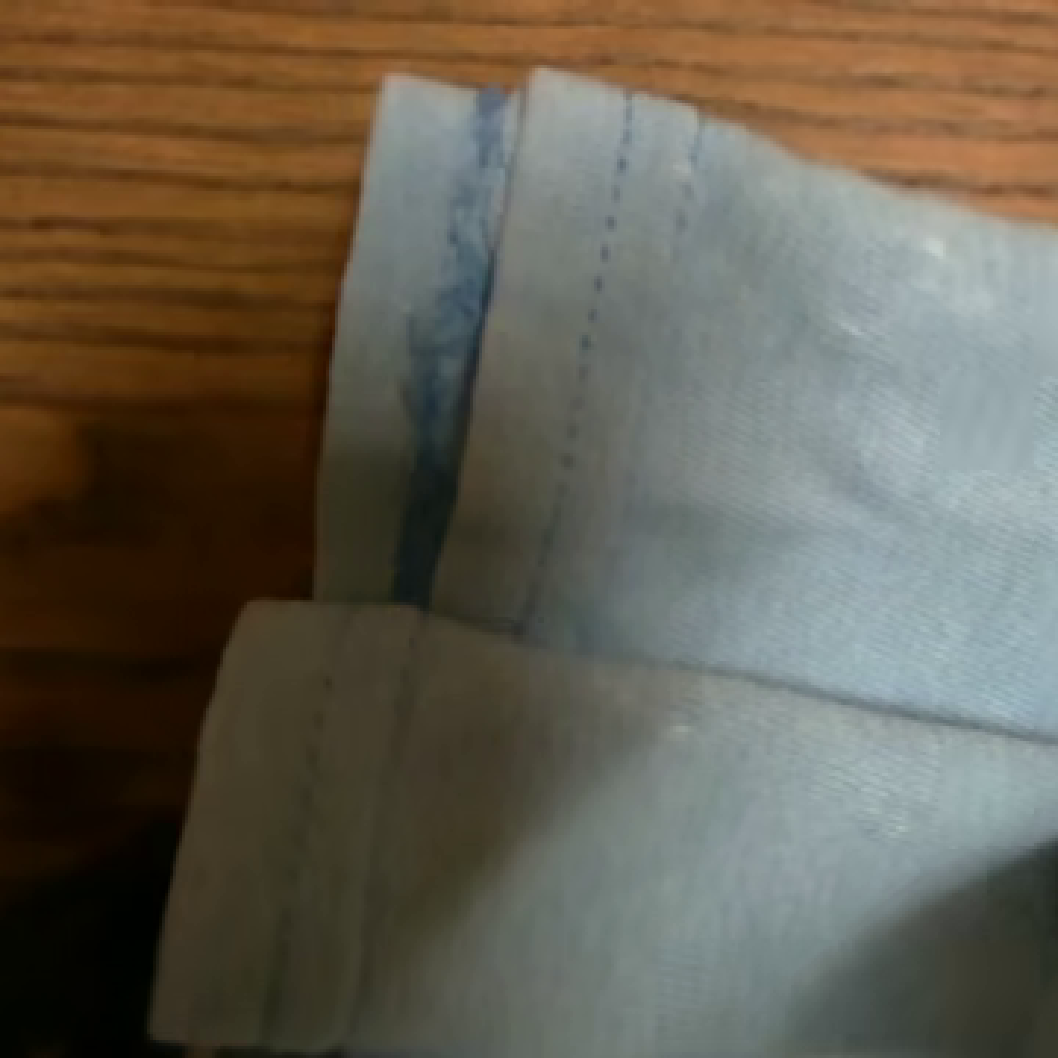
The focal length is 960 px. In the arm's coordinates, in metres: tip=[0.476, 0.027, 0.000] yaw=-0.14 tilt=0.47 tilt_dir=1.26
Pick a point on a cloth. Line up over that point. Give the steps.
Cloth: pixel (930, 459)
Where the gripper would land: (650, 869)
Offset right in the picture ≈ 0.029 m
Offset up in the picture ≈ 0.041 m
Picture right, in the arm's axes = (cos(yaw), sin(yaw)) = (cos(-0.14), sin(-0.14)) = (0.990, -0.140)
Picture up, in the arm's axes = (-sin(yaw), cos(yaw)) = (0.140, 0.990)
Move = offset right · picture right + offset up · picture up = 0.029 · (0.990, -0.140) + 0.041 · (0.140, 0.990) = (0.034, 0.037) m
New position = tip + move = (0.476, 0.027) + (0.034, 0.037) = (0.510, 0.064) m
Distance to move = √(0.034² + 0.037²) = 0.050 m
Lined up before moving (within 0.02 m)? 0.050 ≥ 0.02, so no
